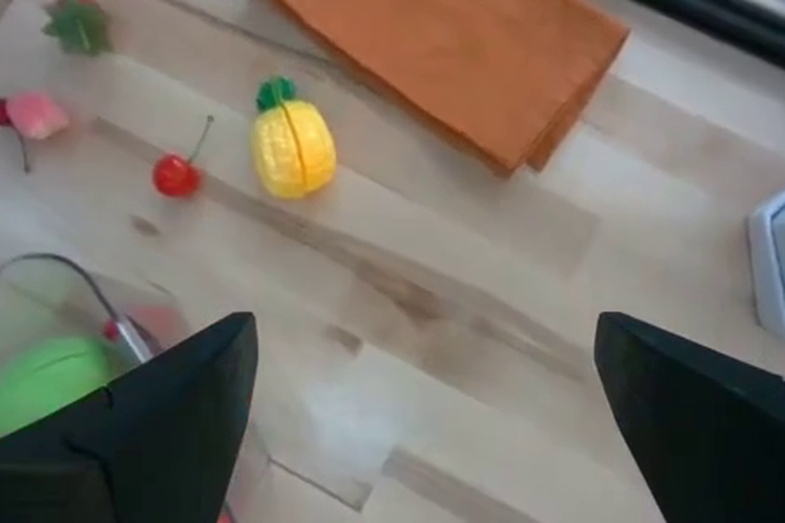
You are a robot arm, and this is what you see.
Query: What's the grasp width for the yellow toy pineapple?
a. 0.07 m b. 0.04 m c. 0.02 m d. 0.03 m
Result: b.
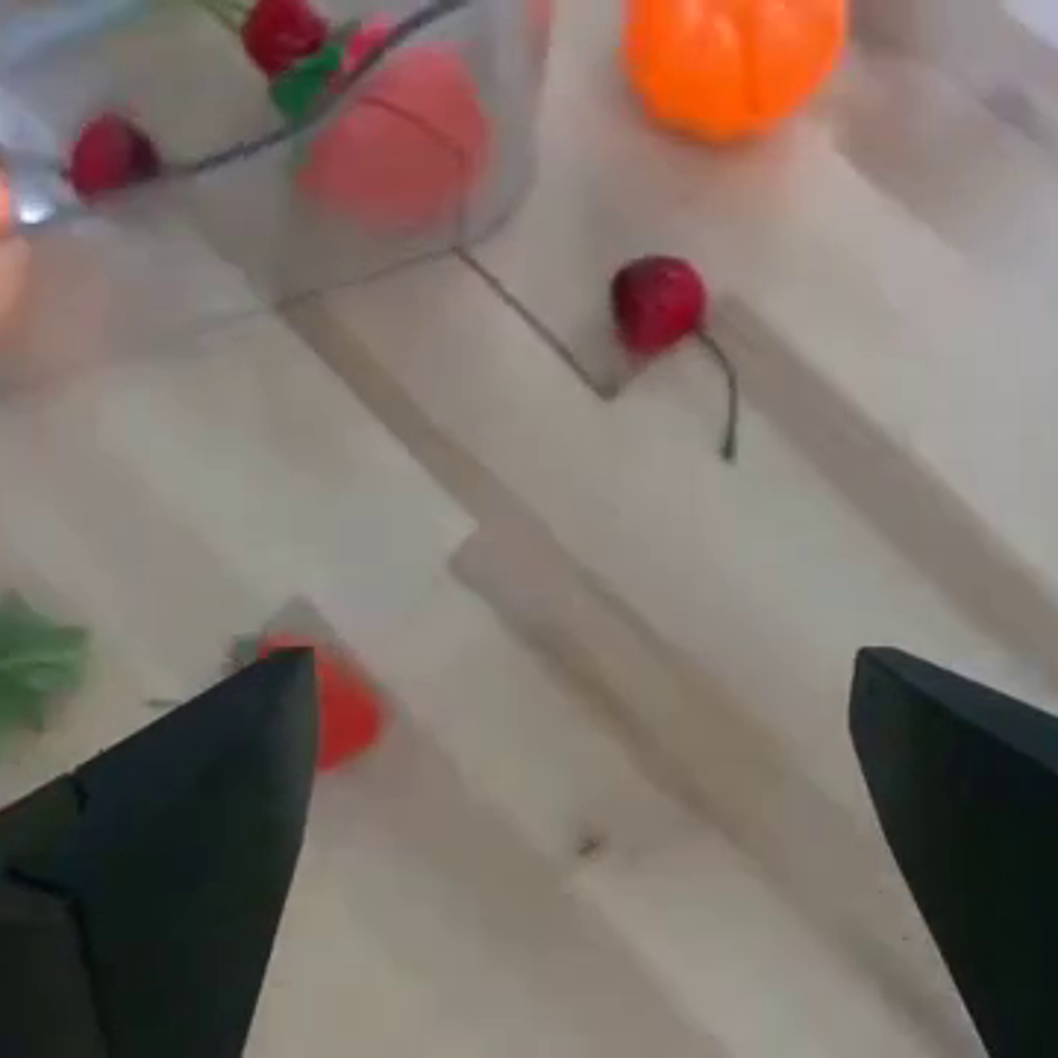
Query: What's the grasp width for the small red cherry at pixel (110, 157)? Round it.
Result: 0.02 m.
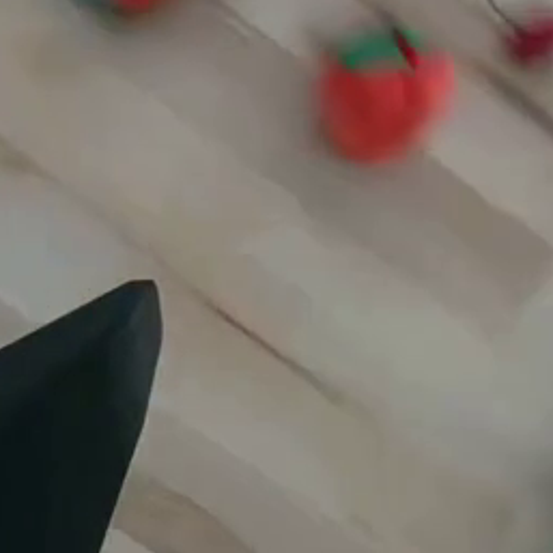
Query: What's the grasp width for the red toy tomato at pixel (386, 78)?
a. 0.08 m b. 0.02 m c. 0.04 m d. 0.14 m
Result: c.
